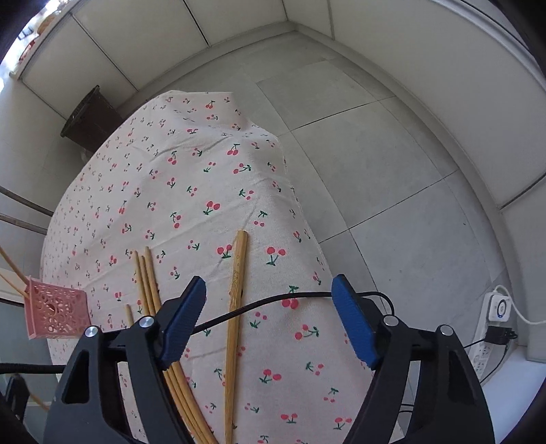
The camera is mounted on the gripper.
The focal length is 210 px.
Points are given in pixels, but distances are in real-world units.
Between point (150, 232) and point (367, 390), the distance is 253 mm.
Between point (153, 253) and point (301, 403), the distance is 195 mm.
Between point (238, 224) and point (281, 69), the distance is 744 mm.
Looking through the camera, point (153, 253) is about 192 mm away.
